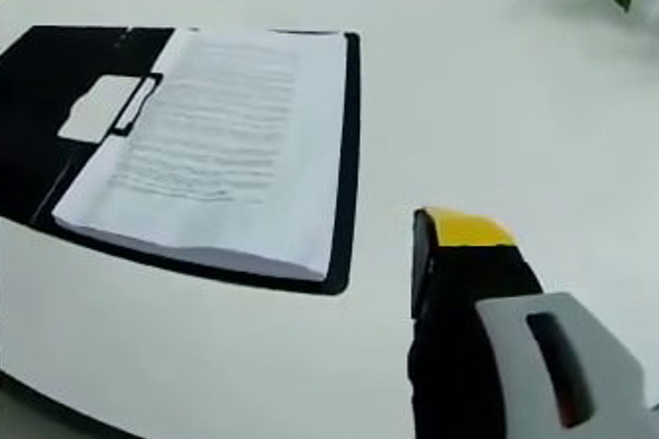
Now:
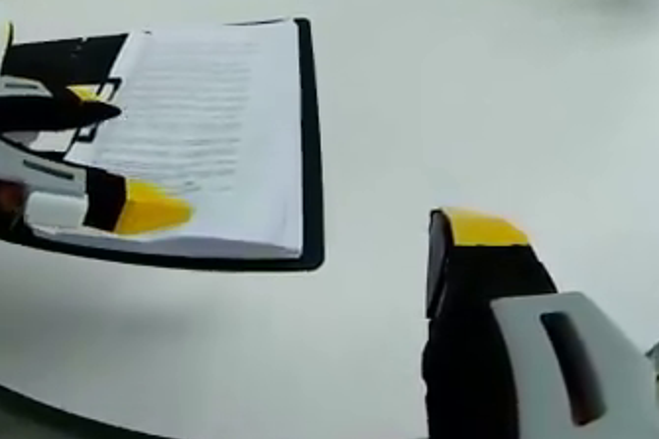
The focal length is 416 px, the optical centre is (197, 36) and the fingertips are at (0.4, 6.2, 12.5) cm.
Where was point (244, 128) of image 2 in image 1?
[283, 141]
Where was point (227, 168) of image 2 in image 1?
[262, 180]
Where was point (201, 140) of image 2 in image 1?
[238, 149]
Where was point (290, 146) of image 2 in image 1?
[327, 165]
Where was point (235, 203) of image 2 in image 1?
[266, 218]
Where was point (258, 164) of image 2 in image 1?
[294, 180]
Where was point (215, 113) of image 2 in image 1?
[255, 122]
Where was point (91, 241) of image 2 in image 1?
[117, 239]
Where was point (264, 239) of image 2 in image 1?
[292, 259]
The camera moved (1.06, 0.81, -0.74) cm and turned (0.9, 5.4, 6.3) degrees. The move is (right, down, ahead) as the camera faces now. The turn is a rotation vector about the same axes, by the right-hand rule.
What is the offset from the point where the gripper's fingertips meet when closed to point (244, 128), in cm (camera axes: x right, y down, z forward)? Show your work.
In image 1: (283, 141)
Lens distortion: too large to triangulate
Depth ≈ 35.0 cm
Right of the camera ≈ 4.1 cm
Down from the camera ≈ 7.9 cm
Offset = (right, down, depth) - fingertips = (4.1, 7.9, 35.0) - (0.4, 6.2, 12.5) = (3.7, 1.7, 22.5) cm
Is that point where the fingertips would close? no
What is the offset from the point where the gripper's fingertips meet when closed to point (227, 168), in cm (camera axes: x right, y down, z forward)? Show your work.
In image 1: (262, 180)
Lens distortion: too large to triangulate
Depth ≈ 31.6 cm
Right of the camera ≈ 2.4 cm
Down from the camera ≈ 10.3 cm
Offset = (right, down, depth) - fingertips = (2.4, 10.3, 31.6) - (0.4, 6.2, 12.5) = (2.0, 4.1, 19.1) cm
Is that point where the fingertips would close? no
